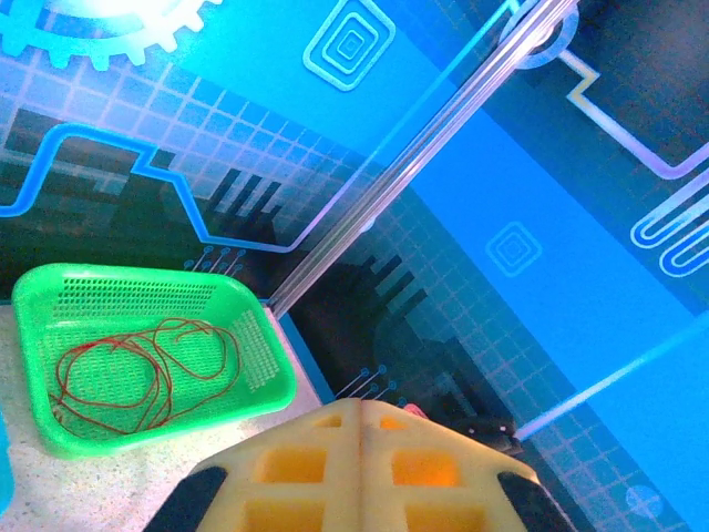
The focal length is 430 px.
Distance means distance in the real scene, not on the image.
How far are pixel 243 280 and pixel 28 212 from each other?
0.423 meters

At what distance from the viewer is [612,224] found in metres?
0.641

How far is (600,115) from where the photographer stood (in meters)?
0.656

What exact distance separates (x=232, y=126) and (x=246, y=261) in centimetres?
32.0

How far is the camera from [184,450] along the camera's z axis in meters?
0.613

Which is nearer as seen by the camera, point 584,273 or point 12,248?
point 12,248

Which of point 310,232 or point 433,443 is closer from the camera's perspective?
point 433,443

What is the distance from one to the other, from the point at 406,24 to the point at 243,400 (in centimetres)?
63.7

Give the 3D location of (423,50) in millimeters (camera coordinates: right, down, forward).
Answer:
(106, -329, 657)

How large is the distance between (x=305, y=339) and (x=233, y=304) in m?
0.247

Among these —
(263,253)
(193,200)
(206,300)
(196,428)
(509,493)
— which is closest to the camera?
(509,493)

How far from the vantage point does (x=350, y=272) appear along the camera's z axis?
921 mm

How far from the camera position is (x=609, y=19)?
0.652 m

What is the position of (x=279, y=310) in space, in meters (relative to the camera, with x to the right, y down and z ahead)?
(-0.173, 0.106, 1.003)

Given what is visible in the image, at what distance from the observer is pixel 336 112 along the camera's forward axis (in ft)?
2.176

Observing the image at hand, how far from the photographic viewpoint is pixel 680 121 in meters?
0.595

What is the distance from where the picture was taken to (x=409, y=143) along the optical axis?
2.689 feet

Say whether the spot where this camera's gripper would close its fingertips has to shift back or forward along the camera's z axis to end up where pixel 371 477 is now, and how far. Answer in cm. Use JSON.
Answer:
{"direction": "back", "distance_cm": 3.2}

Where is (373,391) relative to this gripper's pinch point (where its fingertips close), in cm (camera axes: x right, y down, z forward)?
(3.8, 22.1, 77.8)

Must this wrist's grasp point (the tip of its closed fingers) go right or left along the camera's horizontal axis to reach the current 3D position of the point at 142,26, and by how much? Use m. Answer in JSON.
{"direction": "left", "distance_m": 0.216}

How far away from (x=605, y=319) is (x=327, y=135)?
0.512 meters

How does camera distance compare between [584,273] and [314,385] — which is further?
[314,385]

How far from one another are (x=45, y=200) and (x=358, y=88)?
445 mm

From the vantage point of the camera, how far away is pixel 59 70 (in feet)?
1.386

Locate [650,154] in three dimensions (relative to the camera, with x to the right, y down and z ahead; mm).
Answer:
(427, -159, 615)

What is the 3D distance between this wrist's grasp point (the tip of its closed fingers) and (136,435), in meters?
0.493

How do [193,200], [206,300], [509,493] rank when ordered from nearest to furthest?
[509,493] → [193,200] → [206,300]
